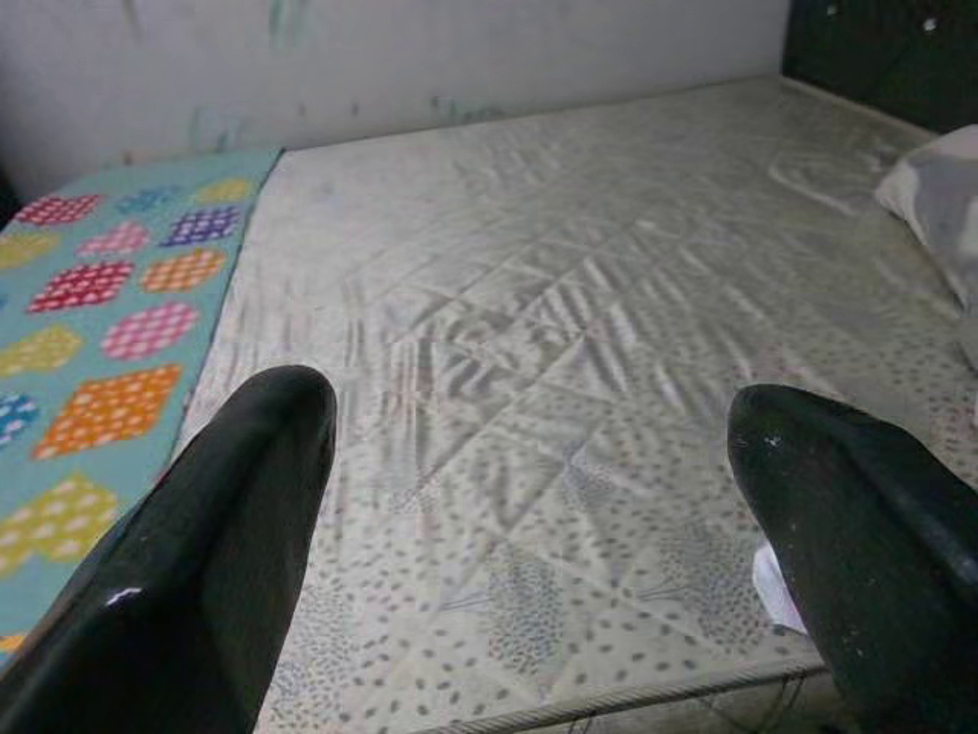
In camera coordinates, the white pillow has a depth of 750 millimetres.
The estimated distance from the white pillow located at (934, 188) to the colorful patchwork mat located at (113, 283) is 1121 millimetres.
